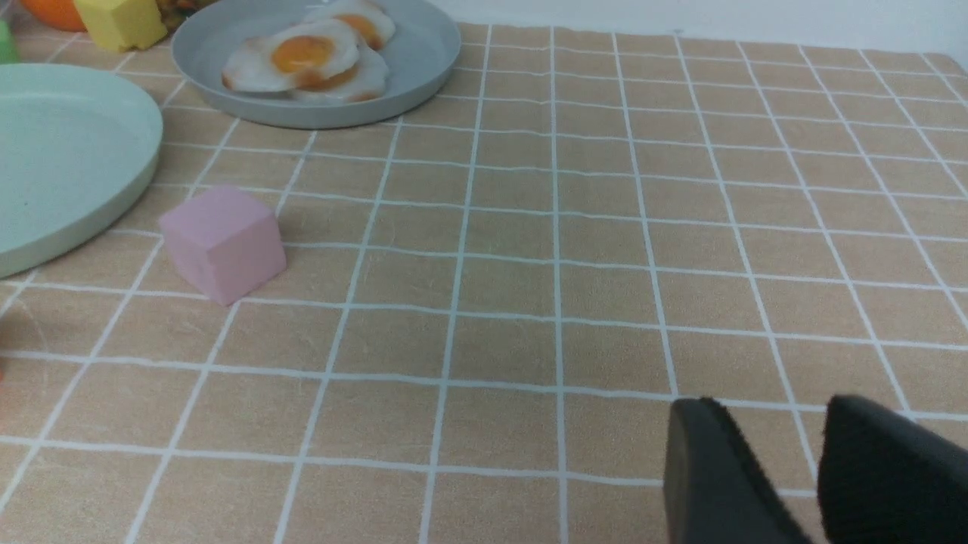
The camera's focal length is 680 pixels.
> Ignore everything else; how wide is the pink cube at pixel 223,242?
roughly 0.052 metres
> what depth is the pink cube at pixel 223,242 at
roughly 0.286 metres
